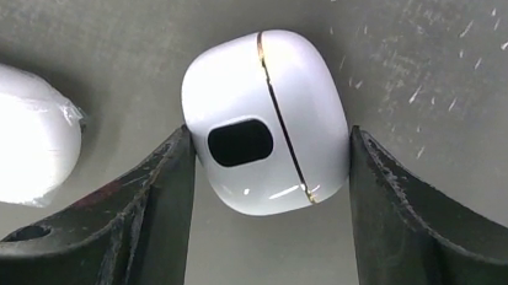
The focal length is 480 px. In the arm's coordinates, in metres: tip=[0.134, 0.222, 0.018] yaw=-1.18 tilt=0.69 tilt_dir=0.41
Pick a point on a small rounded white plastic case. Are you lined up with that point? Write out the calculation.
Small rounded white plastic case: at (263, 108)
Where the gripper would land, going straight down: (275, 140)
Error right in the image ≈ -0.003 m
Error up in the image ≈ 0.014 m
Image right, in the arm's axes = (cos(yaw), sin(yaw)) = (cos(-1.18), sin(-1.18)) = (0.381, -0.925)
Image up, in the arm's axes = (-sin(yaw), cos(yaw)) = (0.925, 0.381)
Move = error right × image right + error up × image up = -0.003 × (0.381, -0.925) + 0.014 × (0.925, 0.381) = (0.012, 0.008) m
New position = tip + move = (0.134, 0.222) + (0.012, 0.008) = (0.146, 0.230) m
Distance to move = √(0.012² + 0.008²) = 0.014 m
Lined up (within 0.02 m)? 0.014 < 0.02, so yes
